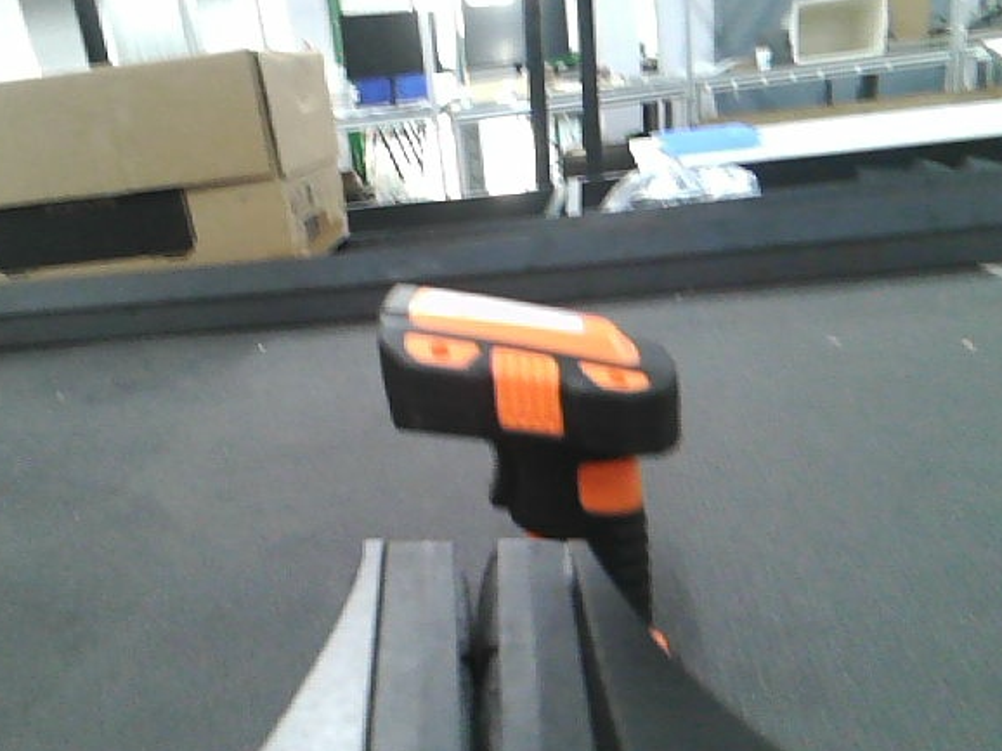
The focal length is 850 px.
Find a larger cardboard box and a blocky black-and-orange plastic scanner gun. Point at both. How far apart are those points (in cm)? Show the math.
Larger cardboard box: at (195, 160), depth ≈ 93.8 cm
Blocky black-and-orange plastic scanner gun: at (569, 398), depth ≈ 26.6 cm
Offset in the image plane ≈ 41.4 cm
Depth offset = 93.8 − 26.6 = 67.2 cm
Straight-line distance = √(offset in the image plane² + depth offset²) = √(41.4² + 67.2²) = 78.9 cm
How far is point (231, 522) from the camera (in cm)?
55.8
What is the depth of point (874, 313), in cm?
75.7
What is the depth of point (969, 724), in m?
0.328
